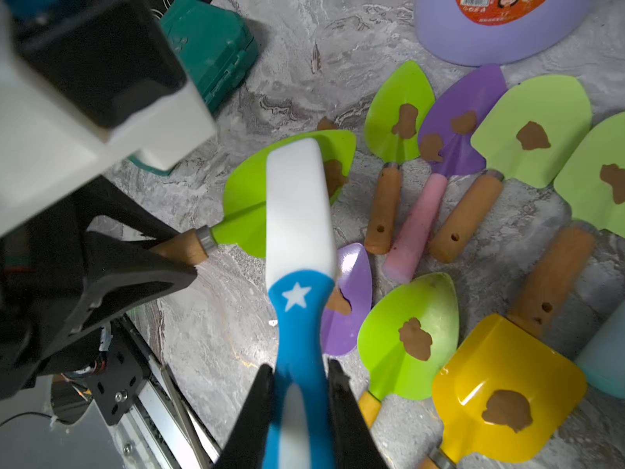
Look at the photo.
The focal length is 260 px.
Weighing the white-and-blue brush at [298, 203] against the spot at pixel [318, 316] for camera distance, the nearer is the spot at pixel [318, 316].
The spot at pixel [552, 353] lies at a distance from the white-and-blue brush at [298, 203] of about 20.2 cm.
From the camera, the spot at pixel [552, 353] is more distant than the spot at pixel [284, 255] by 6.8 cm.
Measured in 3D, the distance from the spot at pixel [318, 342] to the spot at pixel [284, 255] is 4.2 cm.
The estimated depth of the spot at pixel [348, 251] from the camera is 25.6 cm.
The nearer to the camera, of the spot at pixel [307, 212] and the spot at pixel [216, 204], is the spot at pixel [307, 212].
